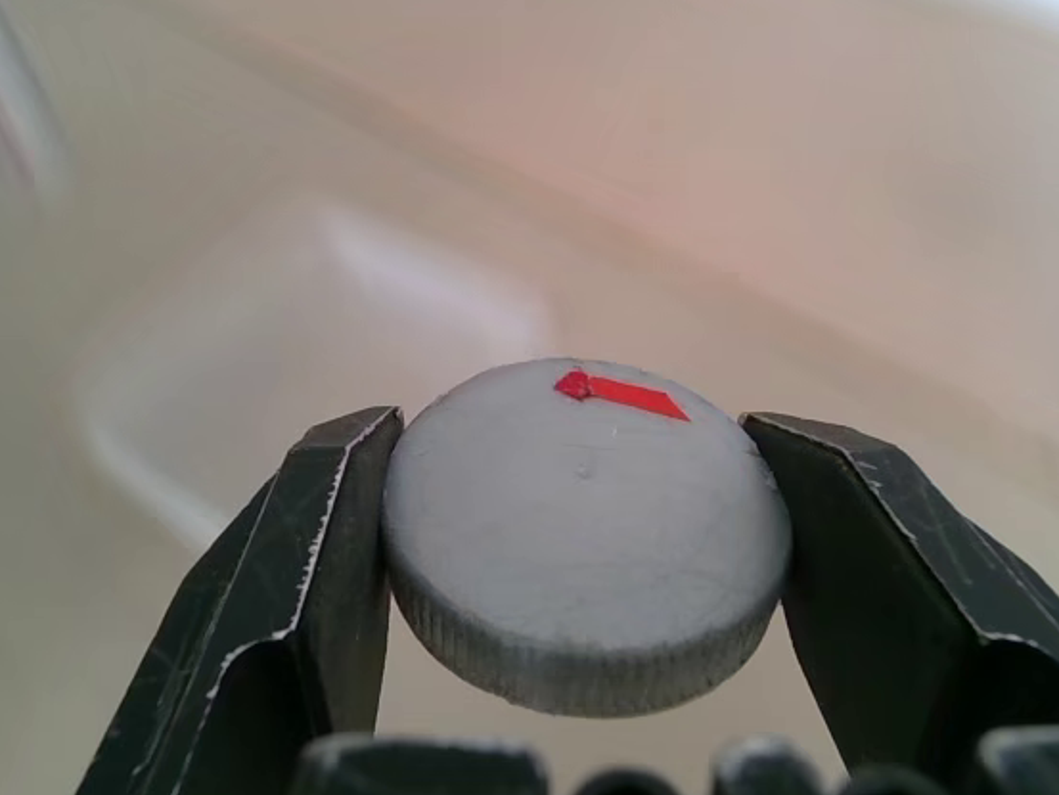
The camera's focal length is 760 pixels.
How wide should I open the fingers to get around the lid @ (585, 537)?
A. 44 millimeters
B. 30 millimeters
A
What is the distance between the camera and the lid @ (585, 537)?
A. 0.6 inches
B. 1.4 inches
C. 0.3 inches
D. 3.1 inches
D
